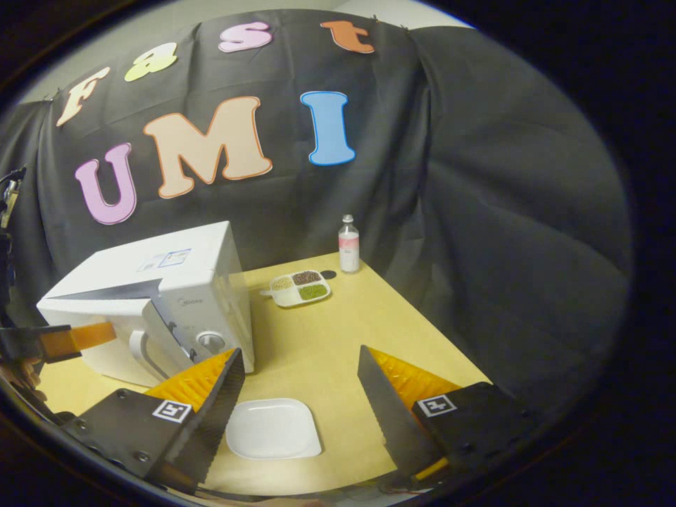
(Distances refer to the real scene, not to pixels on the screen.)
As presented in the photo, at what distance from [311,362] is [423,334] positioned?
0.799ft

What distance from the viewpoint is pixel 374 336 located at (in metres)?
0.441

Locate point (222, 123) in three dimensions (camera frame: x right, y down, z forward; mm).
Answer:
(-307, -435, 481)

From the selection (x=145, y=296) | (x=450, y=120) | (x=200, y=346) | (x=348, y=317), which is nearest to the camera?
(x=145, y=296)

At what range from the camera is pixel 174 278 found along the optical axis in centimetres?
23.5

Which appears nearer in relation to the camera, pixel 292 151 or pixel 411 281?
pixel 292 151

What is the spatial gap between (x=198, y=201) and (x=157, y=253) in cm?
32.0

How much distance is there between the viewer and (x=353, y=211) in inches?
30.31

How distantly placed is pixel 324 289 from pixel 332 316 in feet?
0.353

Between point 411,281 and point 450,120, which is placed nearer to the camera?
point 450,120

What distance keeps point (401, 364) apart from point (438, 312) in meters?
0.952

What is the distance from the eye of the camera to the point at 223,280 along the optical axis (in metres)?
0.301

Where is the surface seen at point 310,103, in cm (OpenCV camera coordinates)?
(-5.5, -52.9, 54.5)

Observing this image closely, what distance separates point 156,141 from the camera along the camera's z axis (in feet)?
1.366

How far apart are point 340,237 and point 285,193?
22.9 cm

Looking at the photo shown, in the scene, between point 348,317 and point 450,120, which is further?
point 450,120

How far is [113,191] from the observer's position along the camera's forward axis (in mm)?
415

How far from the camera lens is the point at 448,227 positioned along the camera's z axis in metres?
0.778

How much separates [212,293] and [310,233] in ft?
1.737

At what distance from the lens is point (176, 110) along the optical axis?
397 millimetres

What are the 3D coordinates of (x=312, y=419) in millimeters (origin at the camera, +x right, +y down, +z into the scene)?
(-23, 289, 255)

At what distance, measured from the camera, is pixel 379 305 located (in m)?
0.540

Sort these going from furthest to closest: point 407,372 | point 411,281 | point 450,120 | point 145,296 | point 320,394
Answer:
point 411,281
point 450,120
point 320,394
point 145,296
point 407,372
